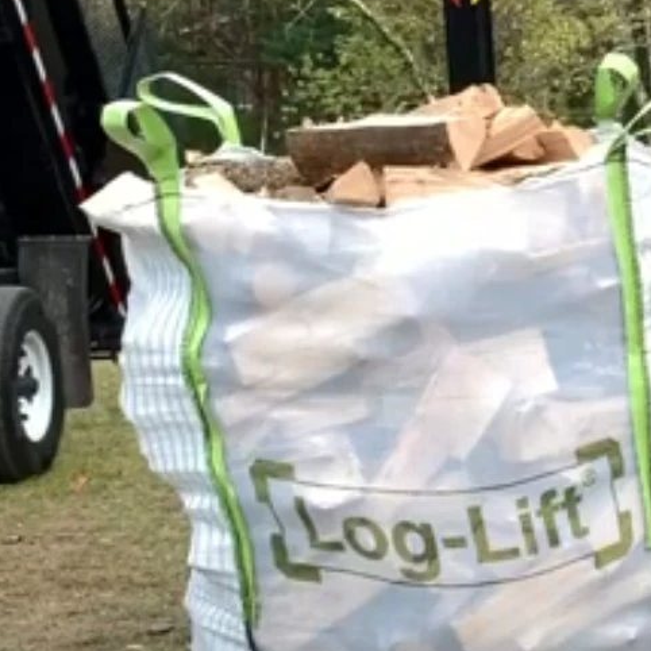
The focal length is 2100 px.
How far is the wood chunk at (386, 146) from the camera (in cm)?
414.8
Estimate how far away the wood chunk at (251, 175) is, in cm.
425.4
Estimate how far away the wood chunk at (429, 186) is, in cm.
391.2
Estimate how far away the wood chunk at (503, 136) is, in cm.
412.1
